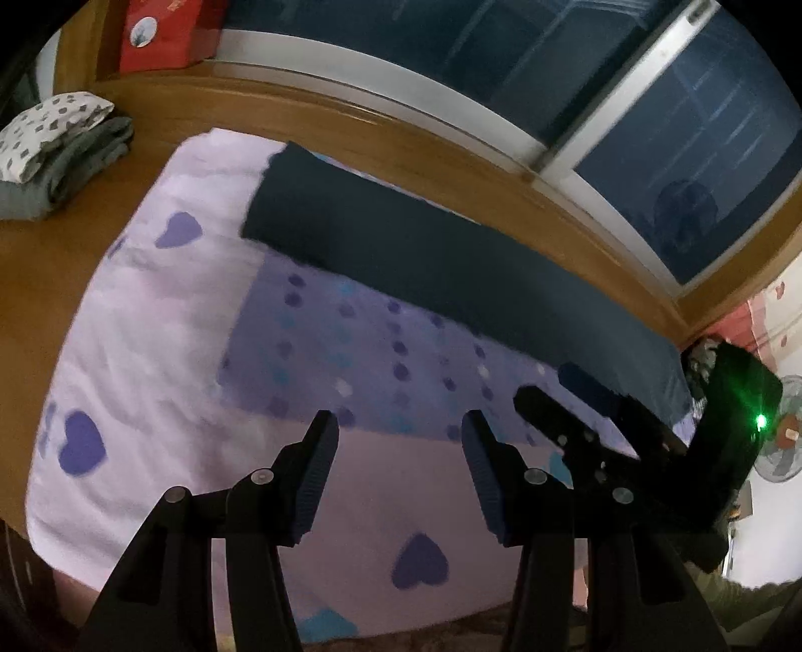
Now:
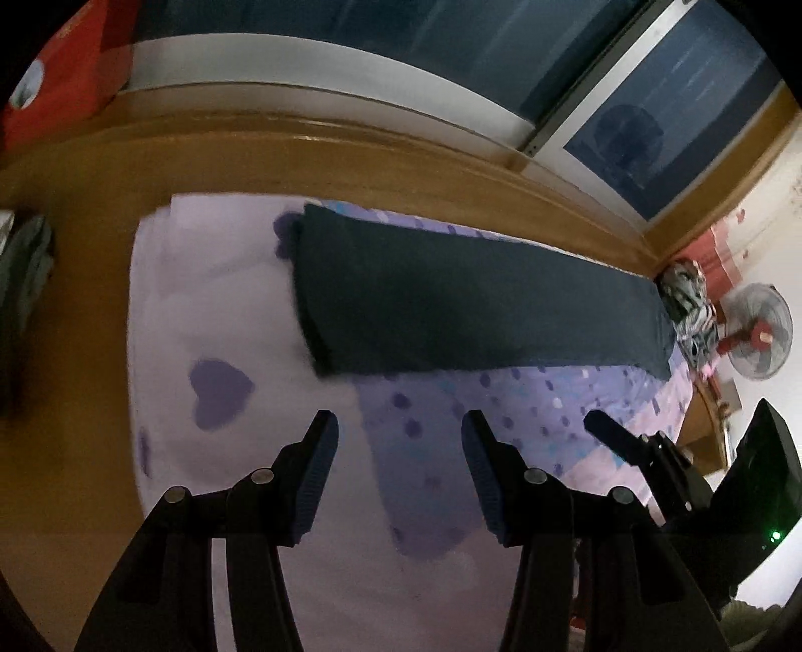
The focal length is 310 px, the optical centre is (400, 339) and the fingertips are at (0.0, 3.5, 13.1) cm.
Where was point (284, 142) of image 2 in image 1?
[314, 111]
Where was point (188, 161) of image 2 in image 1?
[237, 109]
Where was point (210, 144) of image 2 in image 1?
[259, 101]
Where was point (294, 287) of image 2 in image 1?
[257, 190]
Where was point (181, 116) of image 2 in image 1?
[246, 81]
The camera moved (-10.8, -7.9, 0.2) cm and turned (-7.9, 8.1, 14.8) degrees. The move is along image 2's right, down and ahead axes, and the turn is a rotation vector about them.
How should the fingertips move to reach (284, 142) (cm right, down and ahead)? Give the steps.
In image 1: (314, 111)
Lens distortion: too large to triangulate
Depth ≈ 18.1 cm
Right of the camera ≈ -8.5 cm
Down from the camera ≈ -14.4 cm
From the fingertips = (right, down, depth) − fingertips = (-8.5, -14.4, 18.1) − (0.0, 3.5, 13.1) = (-8.5, -17.9, 5.0) cm
Would the fingertips close on that exact spot? no
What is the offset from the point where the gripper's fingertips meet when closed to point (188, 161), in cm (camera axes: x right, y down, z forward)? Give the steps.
In image 1: (237, 109)
Lens distortion: too large to triangulate
Depth ≈ 15.2 cm
Right of the camera ≈ -15.0 cm
Down from the camera ≈ -12.5 cm
From the fingertips = (right, down, depth) − fingertips = (-15.0, -12.5, 15.2) − (0.0, 3.5, 13.1) = (-15.0, -16.0, 2.1) cm
Would the fingertips close on that exact spot? no
